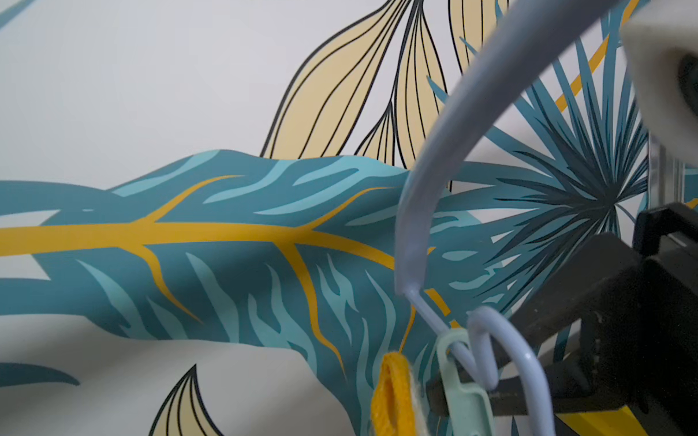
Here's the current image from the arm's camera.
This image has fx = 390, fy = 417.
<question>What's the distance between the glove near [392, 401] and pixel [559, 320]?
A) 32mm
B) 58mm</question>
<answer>B)</answer>
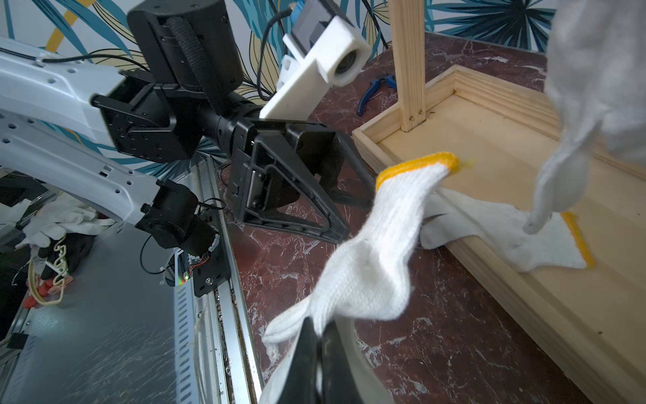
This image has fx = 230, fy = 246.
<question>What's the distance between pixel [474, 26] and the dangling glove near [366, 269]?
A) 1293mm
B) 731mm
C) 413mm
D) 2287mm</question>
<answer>B)</answer>
